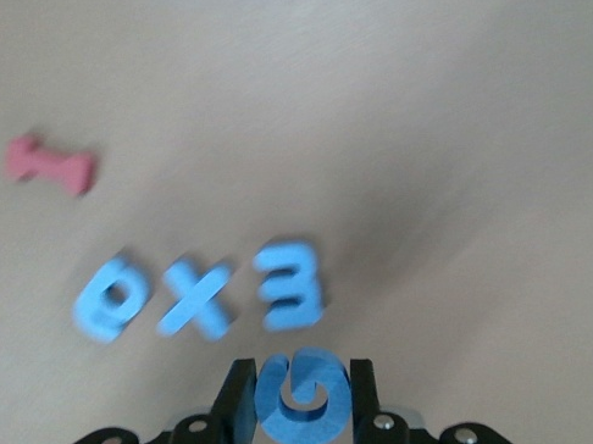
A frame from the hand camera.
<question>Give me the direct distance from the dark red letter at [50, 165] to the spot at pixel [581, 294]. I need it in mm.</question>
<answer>238</answer>
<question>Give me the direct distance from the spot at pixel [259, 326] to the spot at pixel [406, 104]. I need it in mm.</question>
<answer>118</answer>
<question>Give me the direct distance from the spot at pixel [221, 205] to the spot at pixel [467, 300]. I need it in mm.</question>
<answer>119</answer>
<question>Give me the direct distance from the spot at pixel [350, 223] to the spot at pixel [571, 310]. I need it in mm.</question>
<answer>113</answer>
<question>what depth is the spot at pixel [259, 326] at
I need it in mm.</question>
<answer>218</answer>
